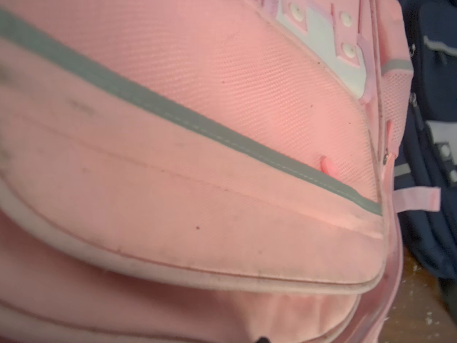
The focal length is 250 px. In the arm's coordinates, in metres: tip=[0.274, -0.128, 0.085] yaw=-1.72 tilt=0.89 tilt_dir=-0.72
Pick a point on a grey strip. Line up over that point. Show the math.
Grey strip: pixel (0, 24)
Going straight down, the gripper lands at: (221, 326)
Offset right in the picture ≈ -0.078 m
Offset up in the picture ≈ 0.082 m
Picture right, in the arm's axes = (cos(yaw), sin(yaw)) = (cos(-1.72), sin(-1.72)) = (-0.149, -0.989)
Picture up, in the arm's axes = (-sin(yaw), cos(yaw)) = (0.989, -0.149)
Move = offset right × picture right + offset up × picture up = -0.078 × (-0.149, -0.989) + 0.082 × (0.989, -0.149) = (0.093, 0.065) m
New position = tip + move = (0.274, -0.128) + (0.093, 0.065) = (0.367, -0.063) m
Length of the move = √(0.093² + 0.065²) = 0.113 m
Lined up before the move (within 0.02 m)? 0.113 ≥ 0.02, so no
